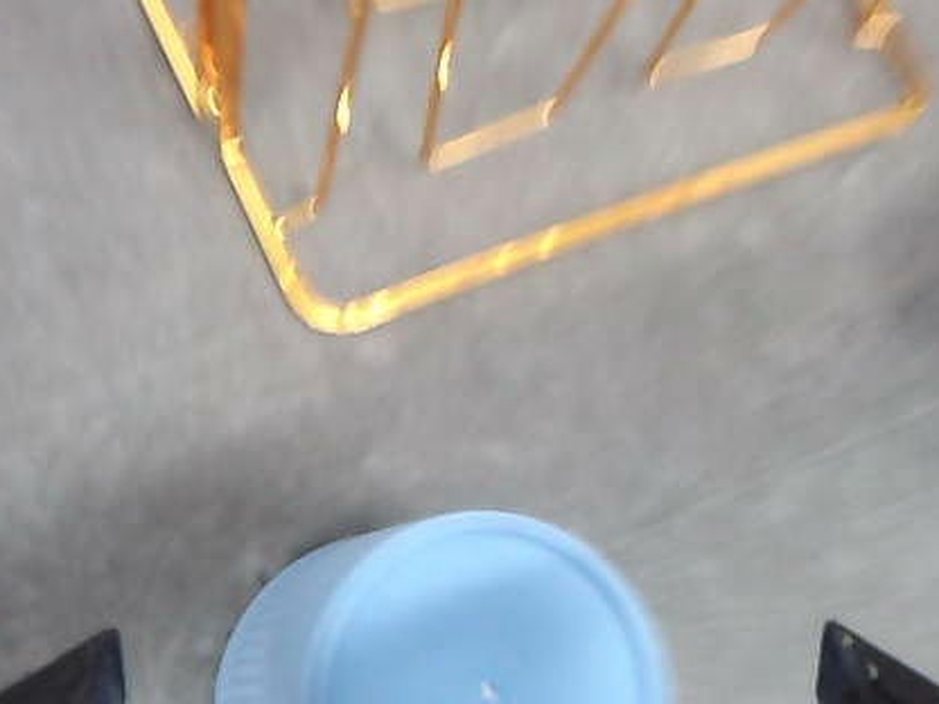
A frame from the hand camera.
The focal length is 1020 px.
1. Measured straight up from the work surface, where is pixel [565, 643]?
Its height is 11.0 centimetres.
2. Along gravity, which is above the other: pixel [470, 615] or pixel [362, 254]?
It's pixel [470, 615].
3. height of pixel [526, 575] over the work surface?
Its height is 11.0 centimetres.
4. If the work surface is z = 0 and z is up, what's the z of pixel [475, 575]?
Its height is 11.0 centimetres.
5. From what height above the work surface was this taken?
It's 26.8 centimetres up.
